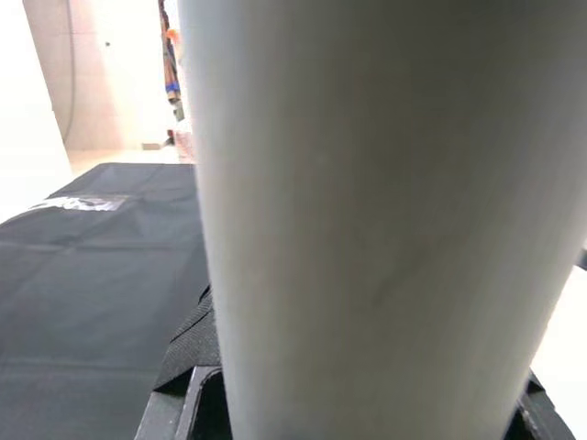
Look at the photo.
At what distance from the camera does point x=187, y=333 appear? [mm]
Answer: Close to 74 millimetres.
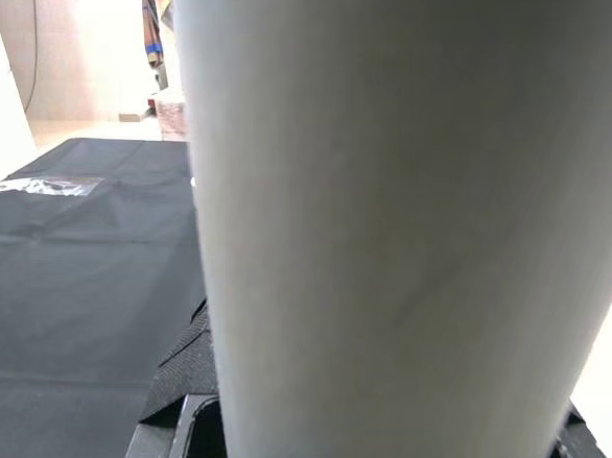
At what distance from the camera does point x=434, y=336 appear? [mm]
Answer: Close to 49 millimetres.
